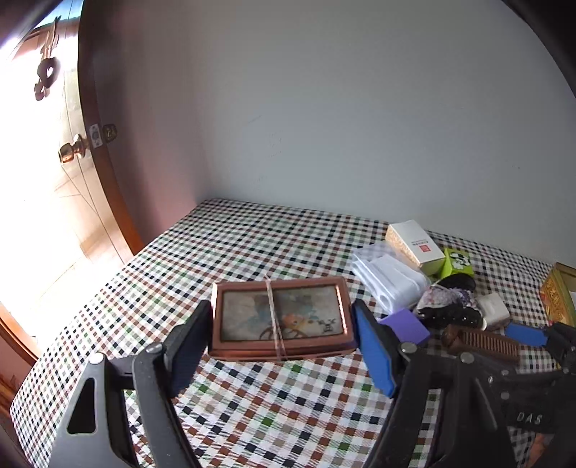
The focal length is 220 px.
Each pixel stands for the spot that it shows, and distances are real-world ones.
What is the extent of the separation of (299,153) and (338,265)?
0.18 metres

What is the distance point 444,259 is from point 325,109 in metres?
0.24

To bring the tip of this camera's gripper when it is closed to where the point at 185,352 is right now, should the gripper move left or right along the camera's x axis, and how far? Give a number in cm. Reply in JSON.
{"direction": "left", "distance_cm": 3.8}

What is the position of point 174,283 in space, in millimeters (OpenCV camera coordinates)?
(-129, 45, 241)

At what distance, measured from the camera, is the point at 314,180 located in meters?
0.32

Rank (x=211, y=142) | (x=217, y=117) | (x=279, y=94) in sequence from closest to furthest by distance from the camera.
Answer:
(x=279, y=94), (x=217, y=117), (x=211, y=142)

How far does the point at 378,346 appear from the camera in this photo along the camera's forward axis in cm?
7.7

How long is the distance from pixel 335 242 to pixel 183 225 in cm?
25.3

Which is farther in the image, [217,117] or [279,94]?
[217,117]

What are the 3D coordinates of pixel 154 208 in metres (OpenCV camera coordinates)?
(-0.369, -0.109, 0.562)

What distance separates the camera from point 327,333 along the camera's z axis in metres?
0.10

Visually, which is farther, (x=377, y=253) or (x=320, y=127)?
(x=320, y=127)

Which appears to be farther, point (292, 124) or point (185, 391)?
point (292, 124)

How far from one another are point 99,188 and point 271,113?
0.42 metres

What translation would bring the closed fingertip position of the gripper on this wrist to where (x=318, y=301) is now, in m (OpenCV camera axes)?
(0.019, -0.006, -0.022)

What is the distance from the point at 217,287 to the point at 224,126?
12.54 inches

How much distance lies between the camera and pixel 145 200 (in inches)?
22.16

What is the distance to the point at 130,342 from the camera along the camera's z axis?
172 mm

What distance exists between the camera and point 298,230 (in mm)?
307

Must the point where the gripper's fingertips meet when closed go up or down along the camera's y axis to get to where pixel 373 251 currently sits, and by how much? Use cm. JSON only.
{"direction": "up", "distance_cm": 2.9}

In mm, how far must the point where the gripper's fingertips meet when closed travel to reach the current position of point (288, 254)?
139

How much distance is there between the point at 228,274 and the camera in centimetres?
24.6

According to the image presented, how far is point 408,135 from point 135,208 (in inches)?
29.73

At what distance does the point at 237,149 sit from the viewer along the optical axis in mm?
348

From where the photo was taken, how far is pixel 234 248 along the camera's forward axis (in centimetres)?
28.5

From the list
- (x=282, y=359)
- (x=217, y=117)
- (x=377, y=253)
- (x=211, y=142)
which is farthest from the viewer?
(x=211, y=142)

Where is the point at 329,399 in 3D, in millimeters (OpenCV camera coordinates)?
(35, 111, 128)
